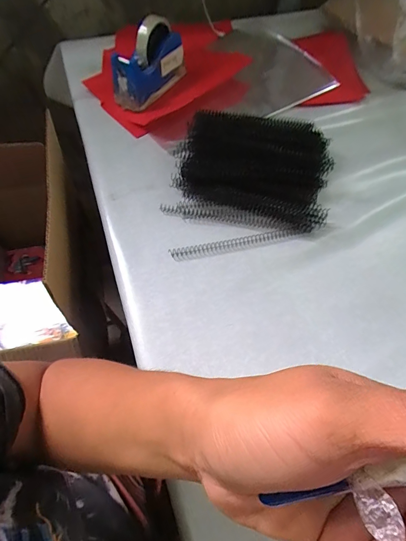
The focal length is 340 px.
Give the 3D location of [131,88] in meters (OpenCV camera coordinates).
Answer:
(-0.128, -0.324, 0.602)

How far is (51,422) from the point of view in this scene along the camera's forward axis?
0.24m

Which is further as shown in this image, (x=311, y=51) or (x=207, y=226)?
(x=311, y=51)

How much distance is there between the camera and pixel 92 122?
584mm

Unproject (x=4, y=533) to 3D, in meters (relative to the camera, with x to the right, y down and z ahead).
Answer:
(-0.108, 0.144, 0.184)

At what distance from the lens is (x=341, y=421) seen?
0.10 m

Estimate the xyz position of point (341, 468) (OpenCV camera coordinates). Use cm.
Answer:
(4.2, 6.0, 10.3)

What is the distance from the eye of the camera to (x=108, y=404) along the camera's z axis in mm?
207

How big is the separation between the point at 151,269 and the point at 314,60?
63.5 cm

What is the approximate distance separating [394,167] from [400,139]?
8.5 centimetres

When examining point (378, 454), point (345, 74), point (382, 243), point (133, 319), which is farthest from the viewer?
point (345, 74)

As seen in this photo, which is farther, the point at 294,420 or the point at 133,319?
the point at 133,319

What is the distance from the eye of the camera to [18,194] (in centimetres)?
66.3

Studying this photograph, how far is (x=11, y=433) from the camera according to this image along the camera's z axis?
23.3cm

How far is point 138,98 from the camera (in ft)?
2.03

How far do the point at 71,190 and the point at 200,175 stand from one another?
663mm

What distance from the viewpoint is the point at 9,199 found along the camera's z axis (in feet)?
2.21

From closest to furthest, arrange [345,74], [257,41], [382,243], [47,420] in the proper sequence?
1. [47,420]
2. [382,243]
3. [345,74]
4. [257,41]

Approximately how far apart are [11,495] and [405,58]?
0.85 metres

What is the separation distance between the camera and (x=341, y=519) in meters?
0.13

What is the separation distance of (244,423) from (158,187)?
47.1cm

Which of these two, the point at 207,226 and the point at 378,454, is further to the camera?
the point at 207,226

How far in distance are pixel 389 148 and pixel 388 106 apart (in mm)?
110
